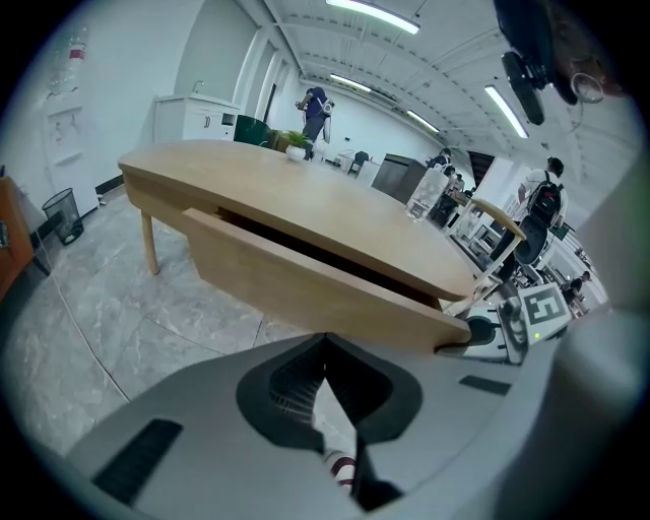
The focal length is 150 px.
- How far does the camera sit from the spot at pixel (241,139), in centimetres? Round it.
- 189 centimetres.
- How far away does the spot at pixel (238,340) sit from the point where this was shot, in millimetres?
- 403 millimetres.
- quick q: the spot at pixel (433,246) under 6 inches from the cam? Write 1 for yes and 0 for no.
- 0
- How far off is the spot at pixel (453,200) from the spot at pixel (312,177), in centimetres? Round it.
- 533 centimetres.
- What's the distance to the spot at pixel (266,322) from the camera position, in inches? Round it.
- 19 inches.
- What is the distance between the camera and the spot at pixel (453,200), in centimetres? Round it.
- 362 centimetres.
